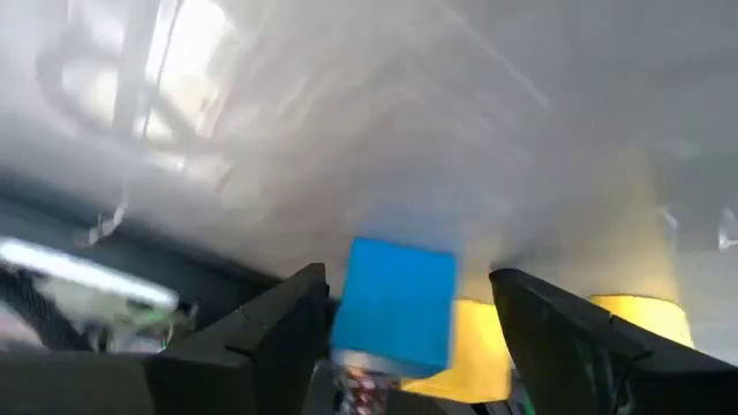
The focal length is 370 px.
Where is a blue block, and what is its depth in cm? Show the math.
Position in the image: (390, 336)
Opposite edges: (342, 298), (451, 320)
Span in pixels = √((451 - 342)² + (320 - 298)²) = 111 px
Real span ≈ 2.8 cm
Distance = focal length × real span / span in pixels = 370 × 2.8 / 111 = 9.3 cm
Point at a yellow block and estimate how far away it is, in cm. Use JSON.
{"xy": [475, 382], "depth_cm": 10.9}
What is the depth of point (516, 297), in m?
0.090
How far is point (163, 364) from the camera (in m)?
0.035
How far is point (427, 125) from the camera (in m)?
0.064
